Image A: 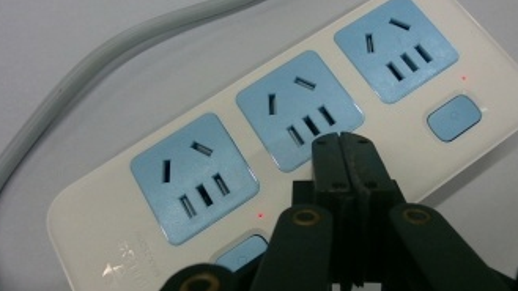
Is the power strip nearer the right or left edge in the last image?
right

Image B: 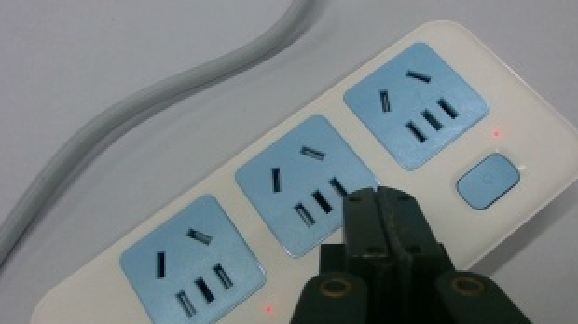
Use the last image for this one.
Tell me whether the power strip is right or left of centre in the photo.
right

